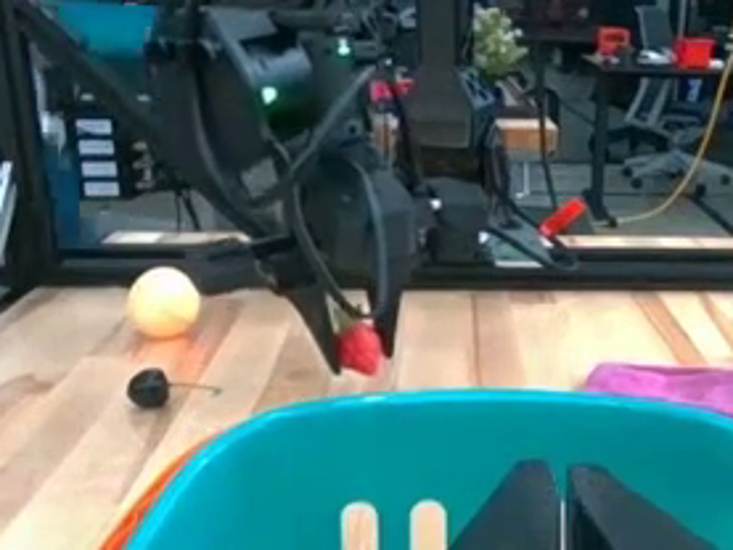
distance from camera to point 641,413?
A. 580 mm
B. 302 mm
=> B
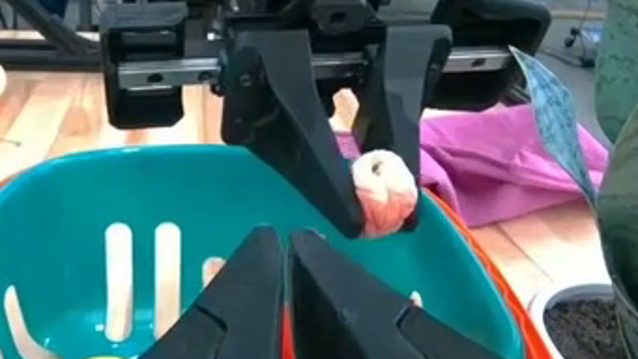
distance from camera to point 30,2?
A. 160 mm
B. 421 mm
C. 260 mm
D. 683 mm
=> D
